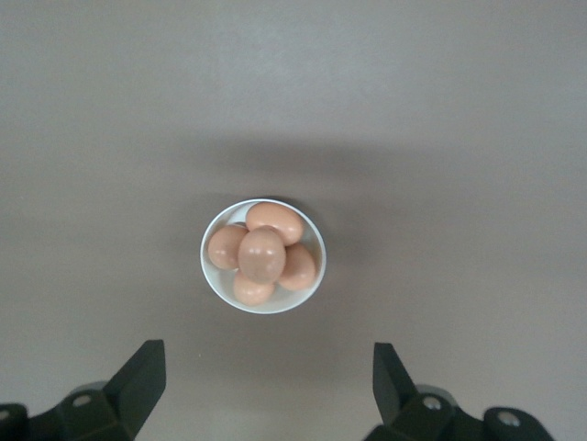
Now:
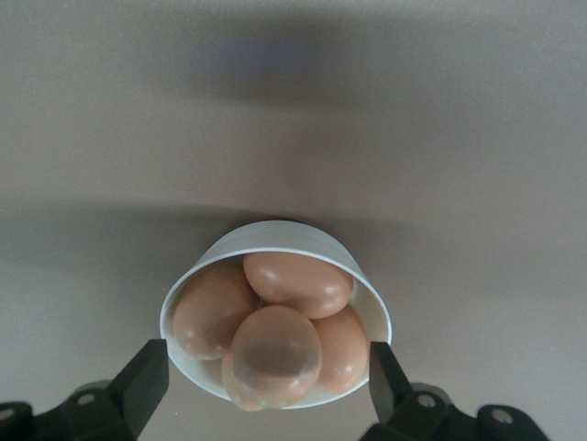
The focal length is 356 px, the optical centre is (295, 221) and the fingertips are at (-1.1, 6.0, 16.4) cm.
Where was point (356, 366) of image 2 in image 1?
[307, 275]
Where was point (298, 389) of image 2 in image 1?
[271, 273]
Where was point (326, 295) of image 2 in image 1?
[289, 230]
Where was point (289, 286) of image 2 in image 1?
[271, 223]
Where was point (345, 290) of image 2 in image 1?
[299, 228]
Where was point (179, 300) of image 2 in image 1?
[213, 234]
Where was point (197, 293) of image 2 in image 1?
[222, 230]
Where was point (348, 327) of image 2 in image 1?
[302, 252]
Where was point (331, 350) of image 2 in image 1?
[292, 263]
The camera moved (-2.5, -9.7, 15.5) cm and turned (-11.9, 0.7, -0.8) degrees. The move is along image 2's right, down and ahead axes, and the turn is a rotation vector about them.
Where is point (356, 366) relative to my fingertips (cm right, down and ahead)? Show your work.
In image 1: (307, 275)
Lens distortion: small
Corrected for the turn = (307, 275) rotated by (11.9, -0.7, 0.8) degrees = (302, 201)
Parallax in y = 201 - 366 = -165 px
Pixels from centre = 201 - 221 = -20 px
Depth = (focal length * move down - pixels from centre * move ahead) / parallax = (356 * (-9.7) - (-20) * 15.5) / (-165) = (-3453.2 - (-310)) / (-165) = -3143.2 / (-165) = 19.0 cm
Right of the camera = (x - centre x) * depth / focal length = (356 - 295) * 19.0 / 356 = 3.3 cm
Down from the camera = (y - centre y) * depth / focal length = (366 - 221) * 19.0 / 356 = 7.7 cm
Offset = (right, down, depth) - fingertips = (3.3, 7.7, 19.0) - (-1.1, 6.0, 16.4) = (4.4, 1.7, 2.6) cm
Would closing now pinch that exact spot? no
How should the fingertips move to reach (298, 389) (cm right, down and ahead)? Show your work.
In image 1: (271, 273)
Lens distortion: small
Corrected for the turn = (271, 273) rotated by (11.9, -0.7, 0.8) degrees = (267, 198)
Parallax in y = 198 - 389 = -191 px
Pixels from centre = 198 - 221 = -23 px
Depth = (focal length * move down - pixels from centre * move ahead) / parallax = (356 * (-9.7) - (-23) * 15.5) / (-191) = (-3453.2 - (-356.5)) / (-191) = -3096.7 / (-191) = 16.2 cm
Right of the camera = (x - centre x) * depth / focal length = (298 - 295) * 16.2 / 356 = 0.1 cm
Down from the camera = (y - centre y) * depth / focal length = (389 - 221) * 16.2 / 356 = 7.6 cm
Offset = (right, down, depth) - fingertips = (0.1, 7.6, 16.2) - (-1.1, 6.0, 16.4) = (1.2, 1.6, -0.2) cm
Would closing now pinch that exact spot? maybe
